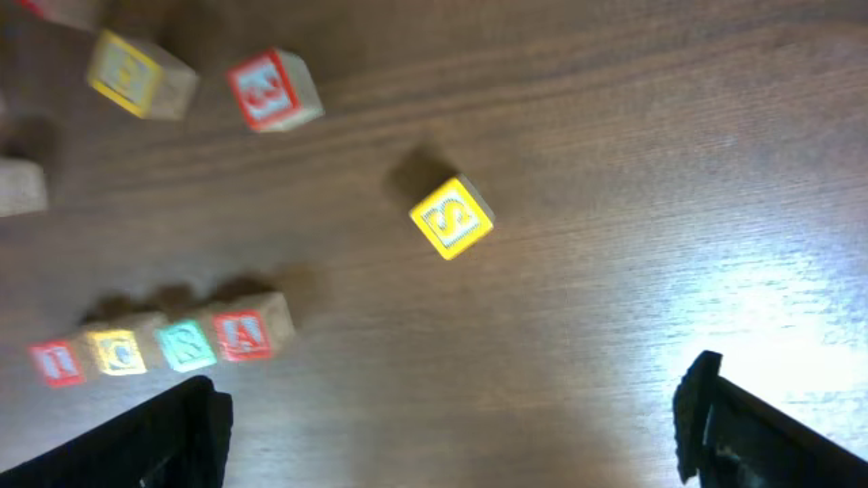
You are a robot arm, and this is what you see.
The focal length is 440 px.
**Question:** Sorting the block near (453, 217) and the cube near (143, 79) by pixel x in descending order, which comes first, the cube near (143, 79) or the block near (453, 217)?
Options: the cube | the block
**Answer:** the block

**Question:** If the arm must approach the cube near (143, 79) from the side without crossing over the block near (453, 217) in the image, should it come from the left or right?
Options: right | left
**Answer:** left

